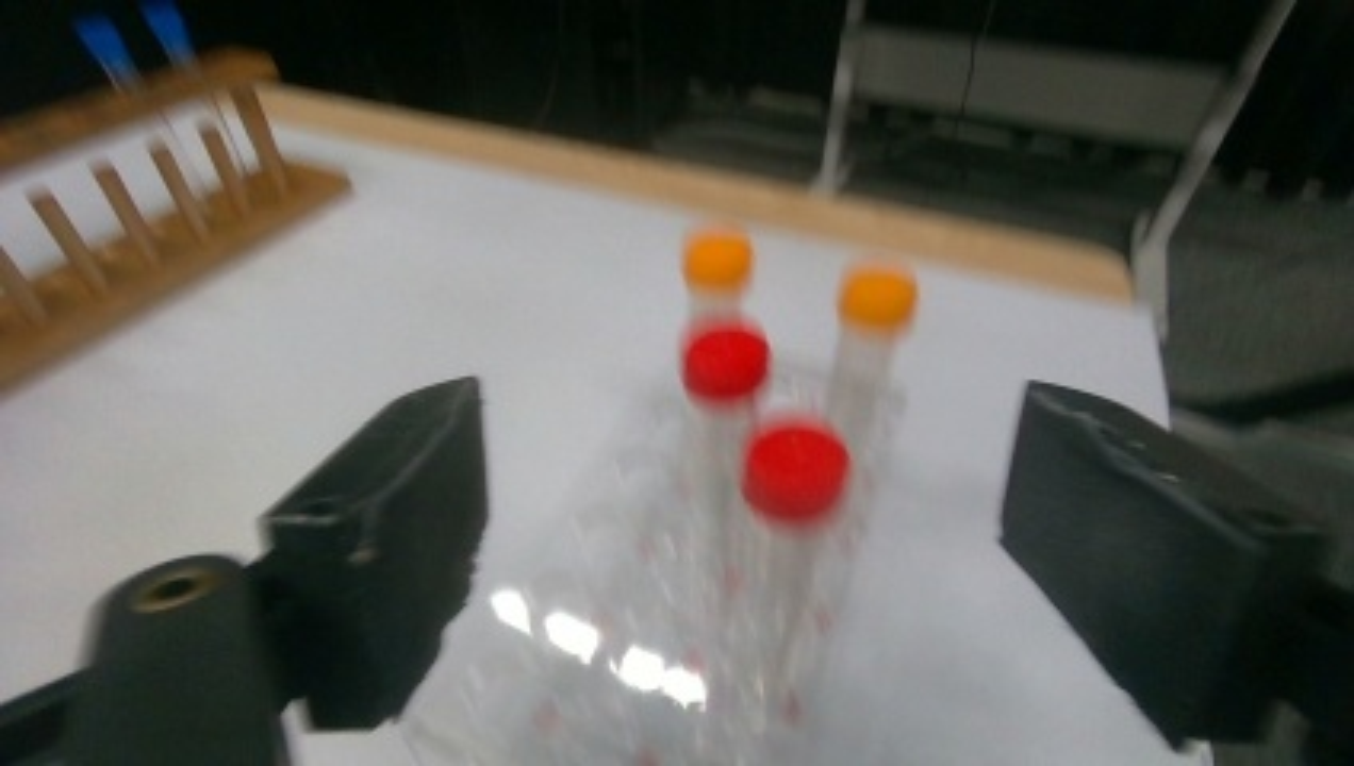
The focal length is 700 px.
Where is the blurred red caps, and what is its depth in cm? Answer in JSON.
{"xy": [796, 470], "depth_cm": 12.9}
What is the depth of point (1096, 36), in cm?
167.0
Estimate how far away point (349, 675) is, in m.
0.070
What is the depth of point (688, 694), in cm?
22.5
